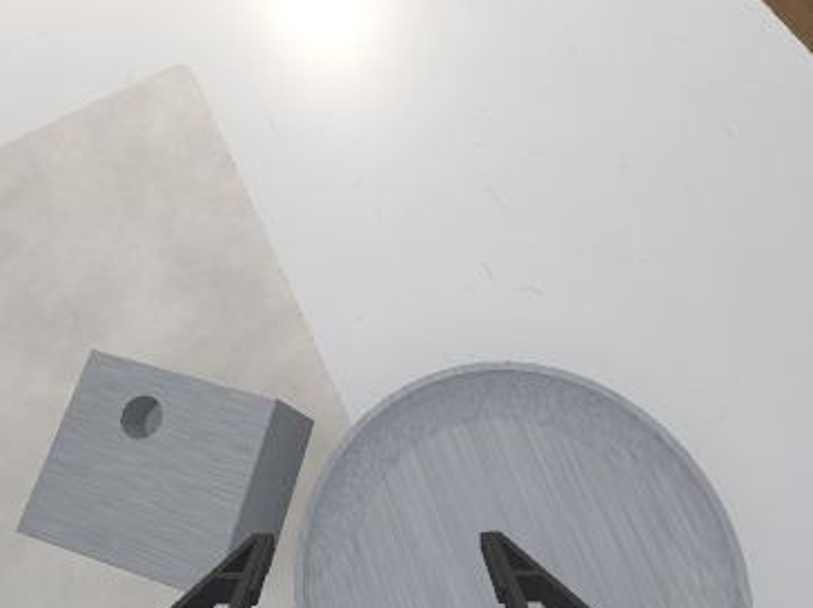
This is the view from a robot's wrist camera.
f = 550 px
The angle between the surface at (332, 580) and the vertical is 66°.
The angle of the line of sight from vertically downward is 19°.
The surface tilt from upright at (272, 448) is 1°.
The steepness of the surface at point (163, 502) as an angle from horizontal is 0°.
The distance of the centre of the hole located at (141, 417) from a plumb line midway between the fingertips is 103 millimeters.
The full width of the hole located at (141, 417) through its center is 17 millimeters.
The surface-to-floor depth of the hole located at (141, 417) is 19 millimeters.
